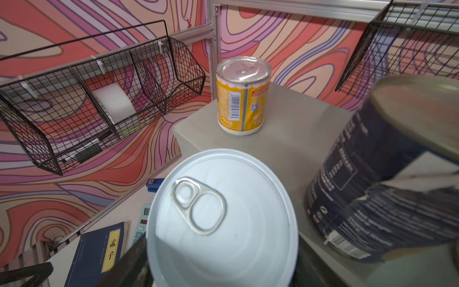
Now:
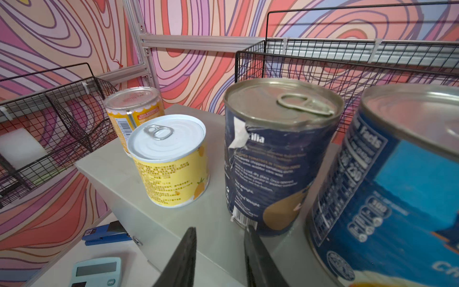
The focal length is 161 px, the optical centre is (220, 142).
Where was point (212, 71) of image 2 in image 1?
[290, 39]
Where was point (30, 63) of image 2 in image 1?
[119, 18]
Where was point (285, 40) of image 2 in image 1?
[423, 6]
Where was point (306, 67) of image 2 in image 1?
[431, 46]
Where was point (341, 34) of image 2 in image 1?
out of view
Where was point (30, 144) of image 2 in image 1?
[123, 99]
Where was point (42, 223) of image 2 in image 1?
[117, 166]
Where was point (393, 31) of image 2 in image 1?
out of view
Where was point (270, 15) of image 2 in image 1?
out of view
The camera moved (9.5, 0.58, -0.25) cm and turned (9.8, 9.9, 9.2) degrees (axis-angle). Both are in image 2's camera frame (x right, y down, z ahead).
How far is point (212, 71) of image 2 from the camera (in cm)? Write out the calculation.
Match in image 1: (290, 39)
Lens distortion: small, but non-square pixels can throw off triangulation
Estimated depth ≈ 50.3 cm
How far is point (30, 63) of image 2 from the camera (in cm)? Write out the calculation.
Match in image 1: (119, 18)
Lens distortion: small, but non-square pixels can throw off triangulation
Estimated depth ≈ 36.6 cm
